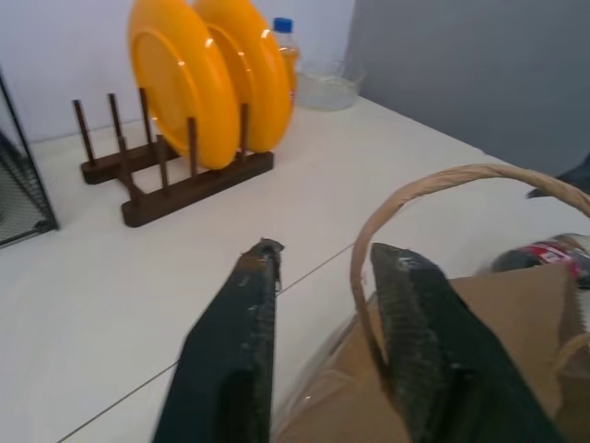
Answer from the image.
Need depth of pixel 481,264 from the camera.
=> Roughly 386 millimeters
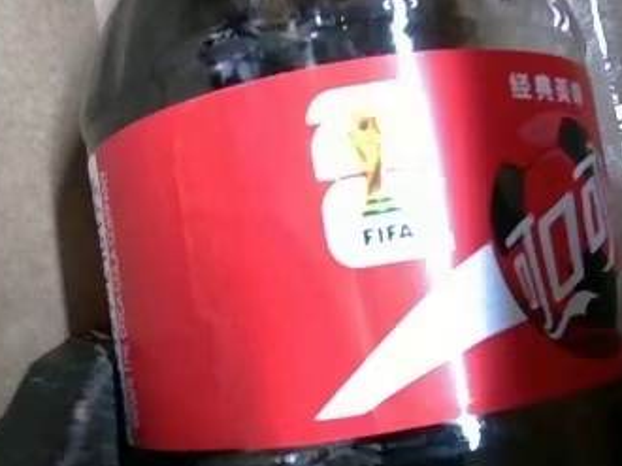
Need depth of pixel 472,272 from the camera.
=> Roughly 67 millimeters
